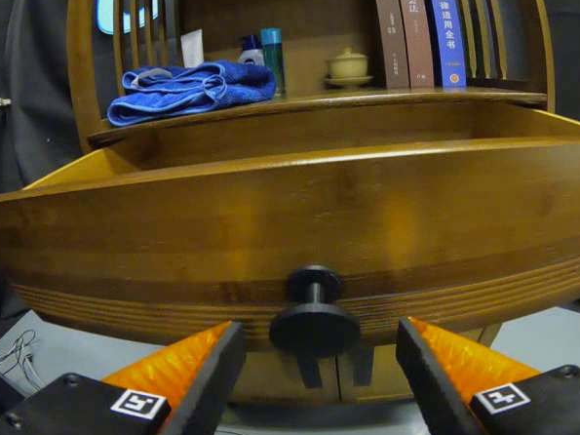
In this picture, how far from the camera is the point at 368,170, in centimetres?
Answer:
13.0 centimetres
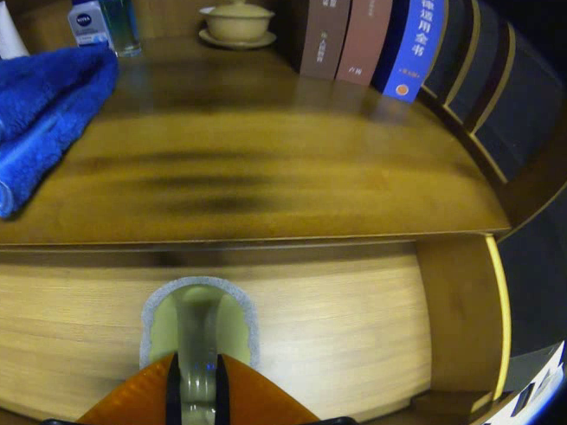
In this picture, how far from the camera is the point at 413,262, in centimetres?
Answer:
28.7 centimetres
